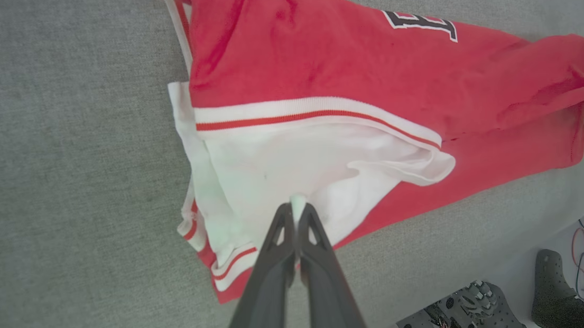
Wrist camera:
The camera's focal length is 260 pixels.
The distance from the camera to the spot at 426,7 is 212 millimeters.
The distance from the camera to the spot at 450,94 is 205 millimeters.
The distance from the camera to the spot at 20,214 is 142 millimeters.
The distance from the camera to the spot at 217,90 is 140 millimeters.
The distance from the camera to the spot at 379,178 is 181 millimeters.
